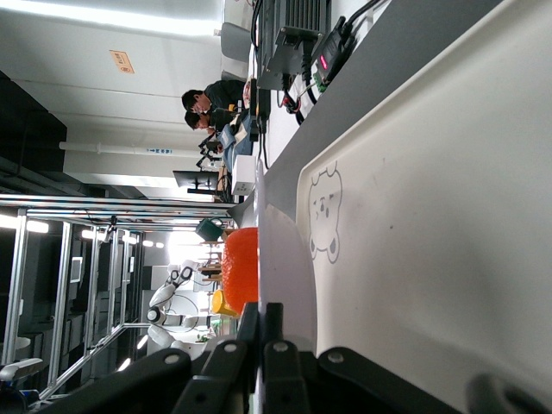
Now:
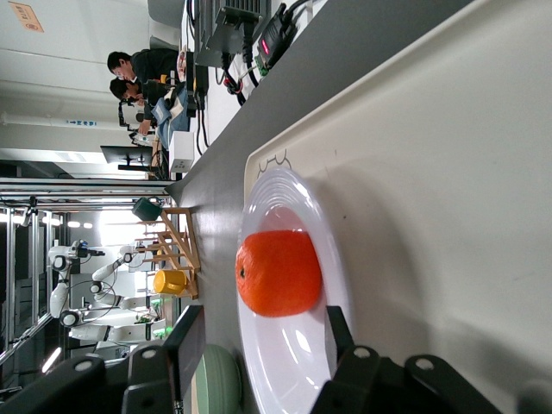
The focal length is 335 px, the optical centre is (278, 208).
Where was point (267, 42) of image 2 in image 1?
[326, 57]
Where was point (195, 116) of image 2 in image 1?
[257, 140]
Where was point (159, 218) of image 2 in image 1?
[220, 239]
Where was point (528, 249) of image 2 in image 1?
out of view
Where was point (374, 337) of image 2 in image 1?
[442, 381]
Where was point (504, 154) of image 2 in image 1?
out of view
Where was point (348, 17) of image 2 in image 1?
[410, 16]
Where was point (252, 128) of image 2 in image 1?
[309, 145]
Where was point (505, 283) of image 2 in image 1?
out of view
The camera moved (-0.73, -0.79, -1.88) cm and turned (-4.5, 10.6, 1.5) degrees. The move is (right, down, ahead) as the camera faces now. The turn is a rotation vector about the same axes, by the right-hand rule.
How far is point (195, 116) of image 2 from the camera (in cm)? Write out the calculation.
Same point in image 1: (257, 140)
Lens distortion: small
With the camera's turn undone = (257, 140) rotated by (4.5, -10.6, -1.5) degrees = (190, 111)
Disparity in x = 190 - 195 = -5 px, too small to triangulate
Depth ≈ 101.8 cm
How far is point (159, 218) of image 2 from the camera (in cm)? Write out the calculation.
Same point in image 1: (220, 239)
Lens distortion: small
With the camera's turn undone = (220, 239) rotated by (4.5, -10.6, -1.5) degrees = (154, 216)
Disparity in x = 154 - 159 = -5 px, too small to triangulate
Depth ≈ 107.8 cm
